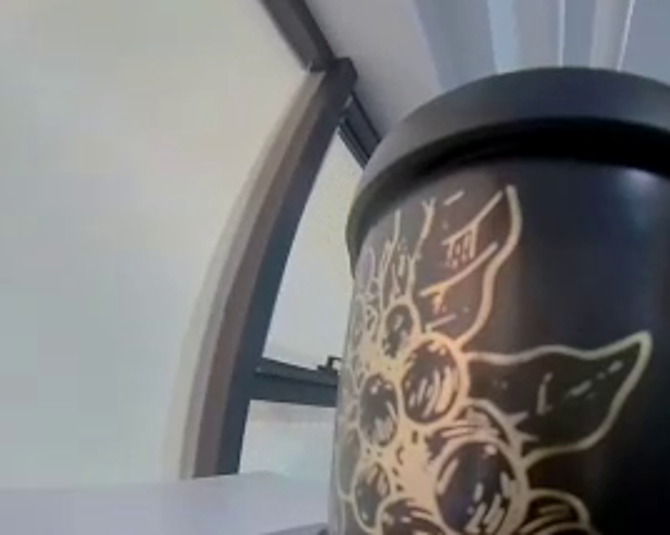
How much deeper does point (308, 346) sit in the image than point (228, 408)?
42.4cm.
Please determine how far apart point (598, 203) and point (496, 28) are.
148.4cm.
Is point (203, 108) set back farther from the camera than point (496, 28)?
No.
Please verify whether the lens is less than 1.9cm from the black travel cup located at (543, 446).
No.
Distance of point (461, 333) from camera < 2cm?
No.
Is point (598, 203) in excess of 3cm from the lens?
Yes.
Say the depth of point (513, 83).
6.7cm.
